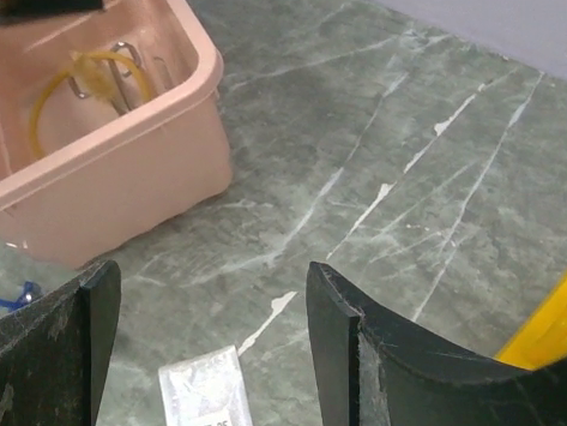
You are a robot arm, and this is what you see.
Find the depth of point [128, 23].
(A) 0.543 m
(B) 0.762 m
-> A
Taking depth into account, what's the distance between point [440, 135] and point [144, 90]?
(A) 0.148 m
(B) 0.279 m
-> B
Can you measure point [529, 342] to point [505, 181]?
(A) 0.216 m
(B) 0.125 m
-> B
Depth estimate for point [529, 342], please.
(A) 0.335 m
(B) 0.130 m
(C) 0.208 m
-> A
Calculate the distance from point [128, 23] to point [542, 301].
(A) 0.260 m
(B) 0.464 m
-> B
How far away does point [253, 93] sit from the point where this was shot?
(A) 0.489 m
(B) 0.901 m
-> A
How much more distant from the viewpoint is point [440, 135] than point [542, 301]?
(A) 0.012 m
(B) 0.074 m
(C) 0.040 m
(D) 0.022 m
-> B
What's the z-distance of point [144, 90] from the camera?
(A) 0.504 m
(B) 0.352 m
-> A
